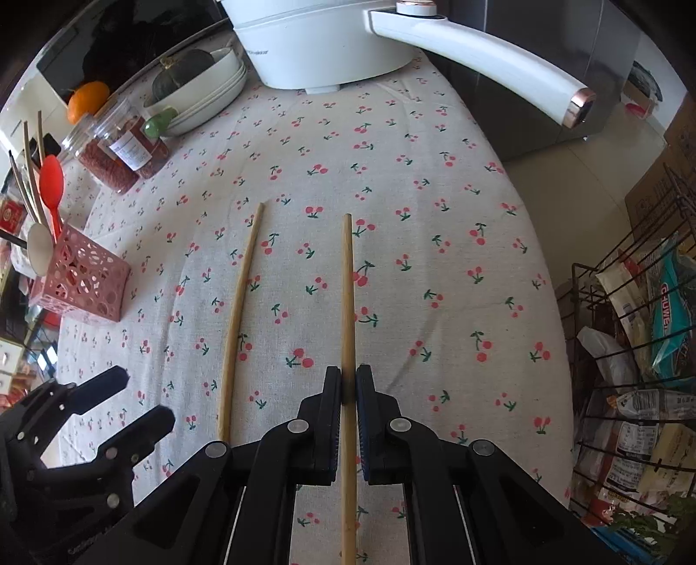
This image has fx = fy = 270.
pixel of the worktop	[435, 283]
